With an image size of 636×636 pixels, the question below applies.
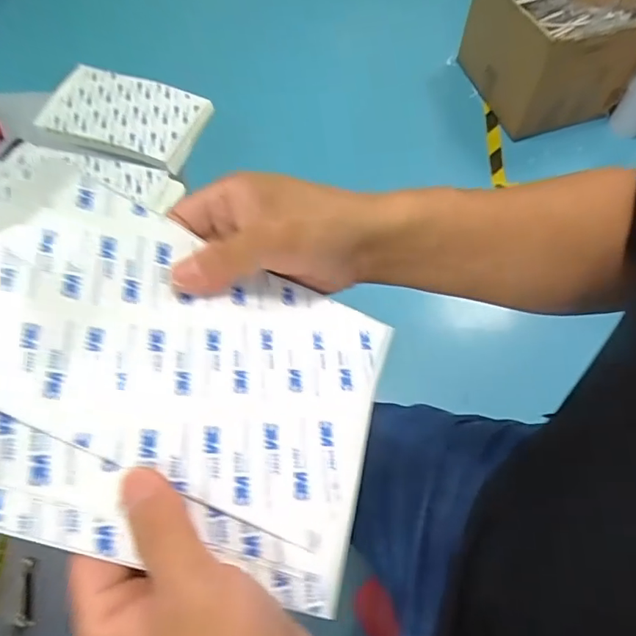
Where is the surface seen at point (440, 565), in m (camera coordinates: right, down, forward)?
(0.105, 0.213, 0.449)

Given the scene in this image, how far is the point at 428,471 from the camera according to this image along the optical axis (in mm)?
484

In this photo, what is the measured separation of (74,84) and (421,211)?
65.5 centimetres

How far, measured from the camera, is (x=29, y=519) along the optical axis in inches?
8.14

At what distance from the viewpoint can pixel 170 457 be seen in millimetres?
228

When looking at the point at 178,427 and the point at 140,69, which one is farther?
the point at 140,69

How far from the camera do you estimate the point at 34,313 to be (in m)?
0.24

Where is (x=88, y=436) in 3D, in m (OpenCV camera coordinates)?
(-0.098, 0.051, 0.223)

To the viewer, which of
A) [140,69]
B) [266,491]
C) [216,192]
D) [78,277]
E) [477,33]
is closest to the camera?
[266,491]

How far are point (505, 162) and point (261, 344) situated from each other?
1.37 meters

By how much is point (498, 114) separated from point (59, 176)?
1.27m

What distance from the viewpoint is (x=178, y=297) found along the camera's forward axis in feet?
0.89

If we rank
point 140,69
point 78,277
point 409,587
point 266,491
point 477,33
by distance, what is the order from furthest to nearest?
point 140,69 > point 477,33 > point 409,587 > point 78,277 > point 266,491

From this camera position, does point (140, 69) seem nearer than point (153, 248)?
No

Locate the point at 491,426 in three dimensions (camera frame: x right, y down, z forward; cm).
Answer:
(17.5, 10.9, 52.4)

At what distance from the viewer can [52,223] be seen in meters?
0.26

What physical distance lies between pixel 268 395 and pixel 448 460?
28.8 cm

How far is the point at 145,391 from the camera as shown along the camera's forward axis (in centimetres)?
23.8

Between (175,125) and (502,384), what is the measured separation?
0.53m

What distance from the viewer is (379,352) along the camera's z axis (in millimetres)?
284

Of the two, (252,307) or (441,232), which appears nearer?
(252,307)

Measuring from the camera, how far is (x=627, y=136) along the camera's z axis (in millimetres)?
1475

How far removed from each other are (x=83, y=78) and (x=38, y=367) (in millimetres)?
665
